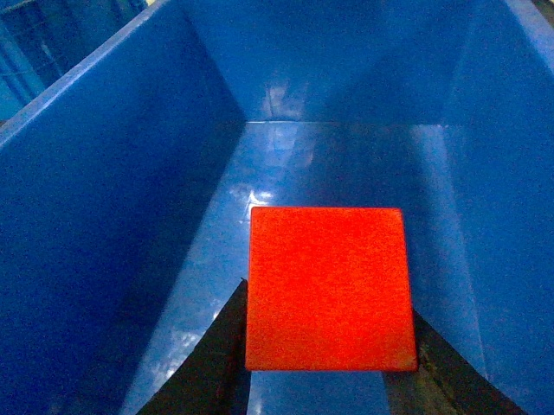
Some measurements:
* **sensor-to-point at (192, 241) distance:** 36 cm
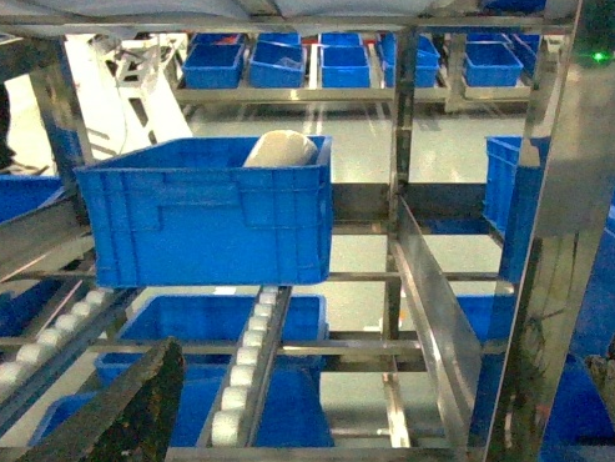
* **sensor-to-smaller blue crate at (205, 211) distance:** 65 cm
